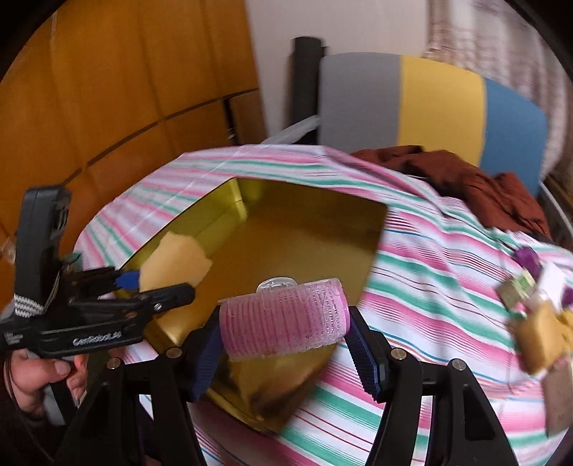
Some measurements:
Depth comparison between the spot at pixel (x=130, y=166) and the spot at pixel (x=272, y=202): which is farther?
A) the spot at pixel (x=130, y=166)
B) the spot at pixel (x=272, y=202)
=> A
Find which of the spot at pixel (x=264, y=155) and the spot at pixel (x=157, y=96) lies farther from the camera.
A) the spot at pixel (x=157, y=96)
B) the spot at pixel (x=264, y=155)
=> A
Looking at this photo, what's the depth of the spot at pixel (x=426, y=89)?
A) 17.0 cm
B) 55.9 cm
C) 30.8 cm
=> B
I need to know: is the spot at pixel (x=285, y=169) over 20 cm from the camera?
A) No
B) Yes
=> B
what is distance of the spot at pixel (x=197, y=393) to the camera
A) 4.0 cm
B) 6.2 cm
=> B
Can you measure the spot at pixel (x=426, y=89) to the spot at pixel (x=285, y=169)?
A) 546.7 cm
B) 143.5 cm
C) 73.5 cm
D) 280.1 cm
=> C
